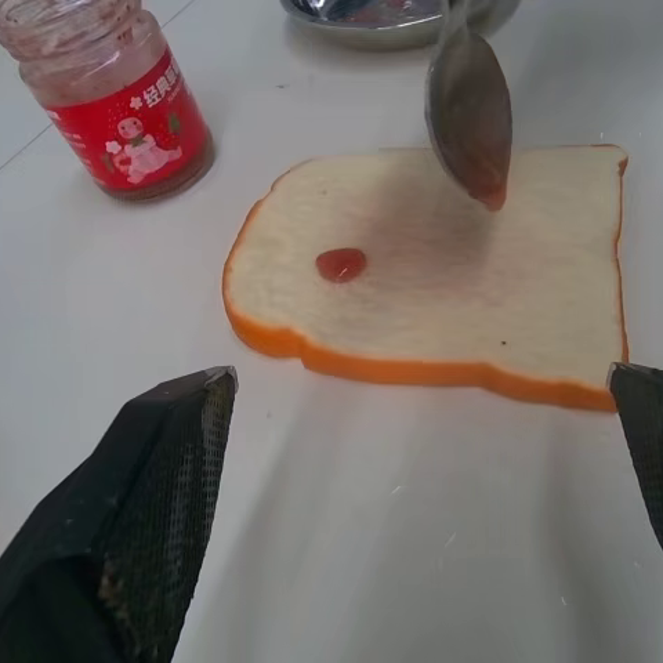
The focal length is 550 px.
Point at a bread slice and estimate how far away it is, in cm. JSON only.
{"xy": [499, 303], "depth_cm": 17.7}
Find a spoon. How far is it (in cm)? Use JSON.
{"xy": [468, 97], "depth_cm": 13.3}
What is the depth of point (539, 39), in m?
0.279
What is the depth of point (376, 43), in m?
0.284
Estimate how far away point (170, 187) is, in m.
0.247
